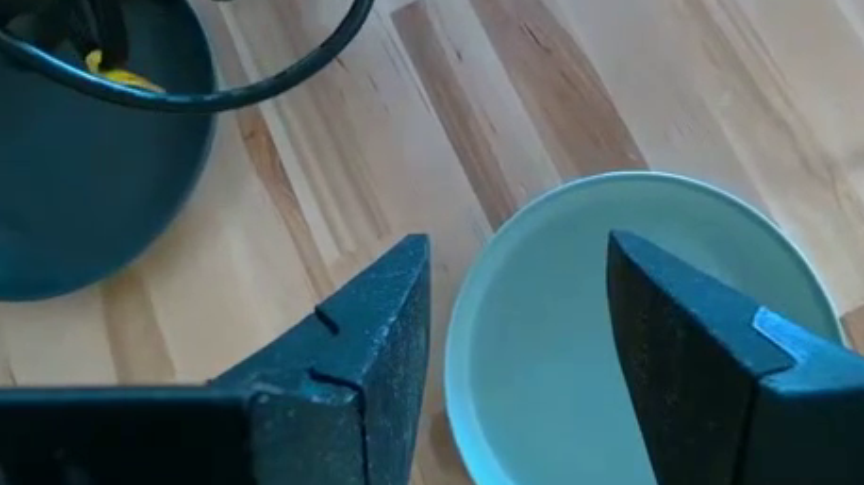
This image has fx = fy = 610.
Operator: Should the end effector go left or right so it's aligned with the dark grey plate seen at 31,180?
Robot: left
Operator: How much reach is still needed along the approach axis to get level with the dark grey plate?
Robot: 217 millimetres
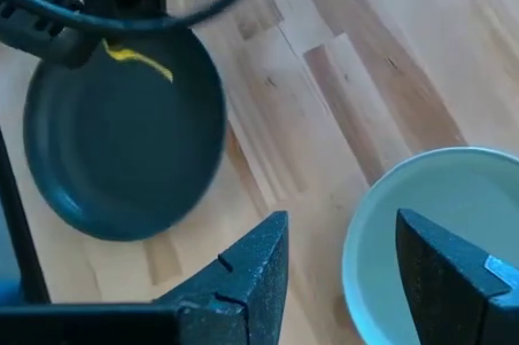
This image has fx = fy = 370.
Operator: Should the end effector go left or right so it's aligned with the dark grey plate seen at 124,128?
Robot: left
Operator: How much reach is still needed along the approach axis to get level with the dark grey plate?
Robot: 244 millimetres
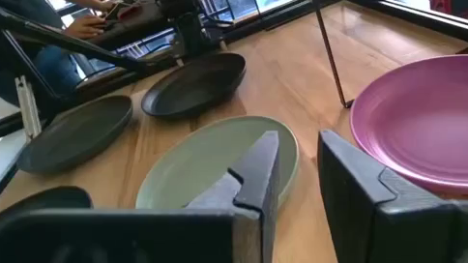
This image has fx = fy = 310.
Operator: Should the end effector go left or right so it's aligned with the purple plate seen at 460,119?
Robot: right
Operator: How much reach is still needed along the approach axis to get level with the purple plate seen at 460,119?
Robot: 190 millimetres
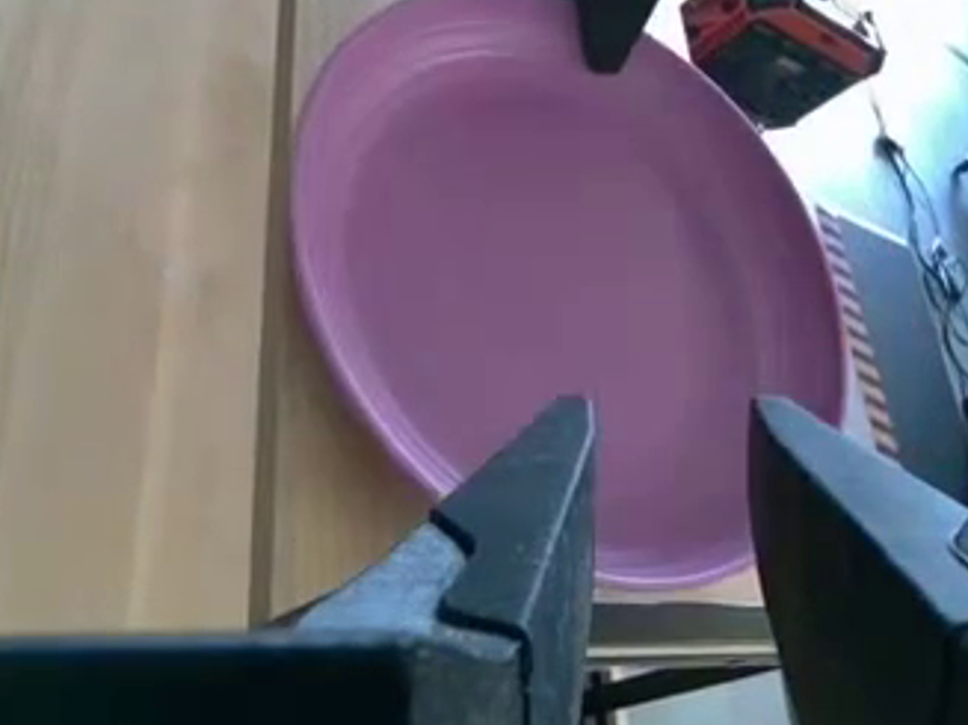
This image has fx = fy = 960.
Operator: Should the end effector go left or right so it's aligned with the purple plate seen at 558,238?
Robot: left
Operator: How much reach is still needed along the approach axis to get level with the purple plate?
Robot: 205 millimetres
